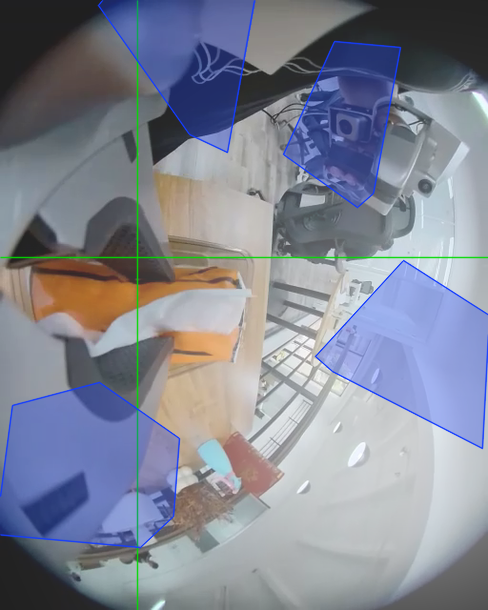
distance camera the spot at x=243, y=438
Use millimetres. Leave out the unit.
491
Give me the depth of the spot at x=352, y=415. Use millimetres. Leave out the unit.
3665
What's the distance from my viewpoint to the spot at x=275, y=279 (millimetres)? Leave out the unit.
1702
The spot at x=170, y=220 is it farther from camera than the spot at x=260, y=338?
no
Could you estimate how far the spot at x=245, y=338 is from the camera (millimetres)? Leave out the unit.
365
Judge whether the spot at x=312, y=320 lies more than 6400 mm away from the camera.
no
